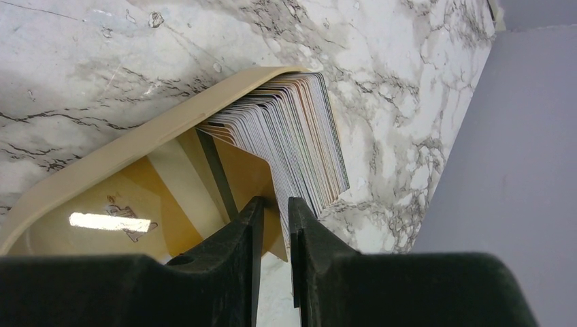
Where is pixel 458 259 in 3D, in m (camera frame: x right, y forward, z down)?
(0.019, 0.034, 0.011)

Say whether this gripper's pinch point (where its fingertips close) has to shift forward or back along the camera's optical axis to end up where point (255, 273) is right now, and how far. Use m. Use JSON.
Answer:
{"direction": "back", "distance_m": 0.047}

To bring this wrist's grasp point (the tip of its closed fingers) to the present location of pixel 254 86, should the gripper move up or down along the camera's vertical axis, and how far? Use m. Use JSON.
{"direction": "up", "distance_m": 0.059}

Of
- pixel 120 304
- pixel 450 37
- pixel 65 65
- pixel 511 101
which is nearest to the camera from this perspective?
pixel 120 304

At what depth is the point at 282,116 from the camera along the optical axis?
150 mm

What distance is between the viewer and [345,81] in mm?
264

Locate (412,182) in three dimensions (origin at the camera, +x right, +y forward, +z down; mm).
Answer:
(170, 410, 23)

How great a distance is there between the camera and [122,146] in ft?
0.450

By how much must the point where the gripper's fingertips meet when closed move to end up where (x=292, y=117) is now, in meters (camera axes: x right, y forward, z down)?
(0.008, 0.005, -0.043)

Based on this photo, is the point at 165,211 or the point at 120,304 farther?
the point at 165,211

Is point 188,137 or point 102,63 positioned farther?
point 188,137

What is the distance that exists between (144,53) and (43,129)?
0.059m

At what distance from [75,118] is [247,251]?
0.116 m

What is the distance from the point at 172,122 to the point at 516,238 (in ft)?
1.579

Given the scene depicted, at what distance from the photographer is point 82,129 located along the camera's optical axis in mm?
144

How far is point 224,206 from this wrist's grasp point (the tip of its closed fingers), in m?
0.055

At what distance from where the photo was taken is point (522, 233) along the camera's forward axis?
0.410m

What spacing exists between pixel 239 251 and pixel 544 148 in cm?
51.2

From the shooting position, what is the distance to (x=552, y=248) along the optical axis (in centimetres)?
38.7

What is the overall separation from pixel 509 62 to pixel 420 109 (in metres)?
0.247

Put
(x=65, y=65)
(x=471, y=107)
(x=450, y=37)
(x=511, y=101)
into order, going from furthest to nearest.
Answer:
(x=471, y=107) → (x=511, y=101) → (x=450, y=37) → (x=65, y=65)

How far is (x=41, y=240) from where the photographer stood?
0.143 metres

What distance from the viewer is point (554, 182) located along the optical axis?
40.3 cm

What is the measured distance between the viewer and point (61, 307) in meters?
0.030

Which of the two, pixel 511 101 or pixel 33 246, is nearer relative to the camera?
pixel 33 246

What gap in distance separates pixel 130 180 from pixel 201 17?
0.329 feet

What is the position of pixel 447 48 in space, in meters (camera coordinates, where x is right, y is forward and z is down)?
(0.203, 0.378, -0.152)
